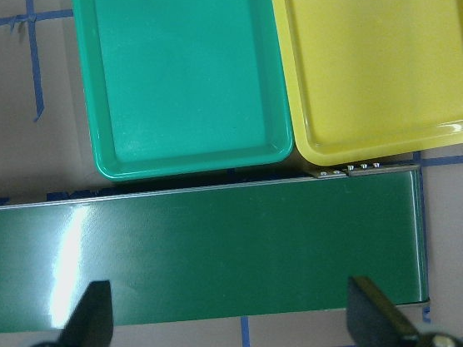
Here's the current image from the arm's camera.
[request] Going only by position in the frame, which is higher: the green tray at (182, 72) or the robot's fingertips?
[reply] The green tray at (182, 72) is higher in the frame.
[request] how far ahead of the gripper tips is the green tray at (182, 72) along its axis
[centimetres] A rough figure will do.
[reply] 35 centimetres ahead.
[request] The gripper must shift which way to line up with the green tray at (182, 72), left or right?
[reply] Confirmed: left.
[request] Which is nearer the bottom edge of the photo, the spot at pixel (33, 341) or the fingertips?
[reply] The spot at pixel (33, 341) is nearer the bottom of the photo than the fingertips.
